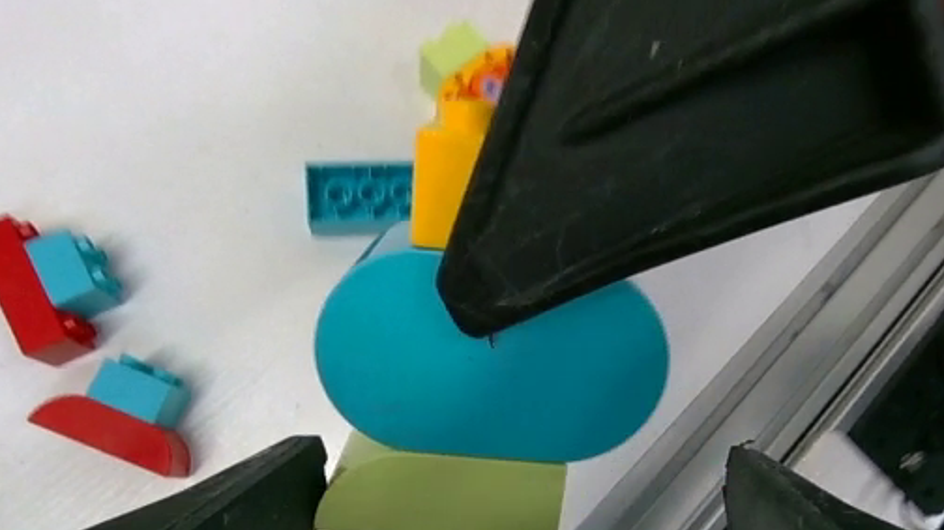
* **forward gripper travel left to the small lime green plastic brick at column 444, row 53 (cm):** 28.9
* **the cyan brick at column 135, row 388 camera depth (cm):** 32.5
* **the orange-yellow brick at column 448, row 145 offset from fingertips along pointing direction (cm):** 3.0
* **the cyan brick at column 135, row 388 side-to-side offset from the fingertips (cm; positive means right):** -18.0
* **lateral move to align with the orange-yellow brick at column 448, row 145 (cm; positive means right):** -1.2
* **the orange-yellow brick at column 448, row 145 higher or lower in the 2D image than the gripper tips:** higher
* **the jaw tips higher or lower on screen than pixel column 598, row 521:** higher
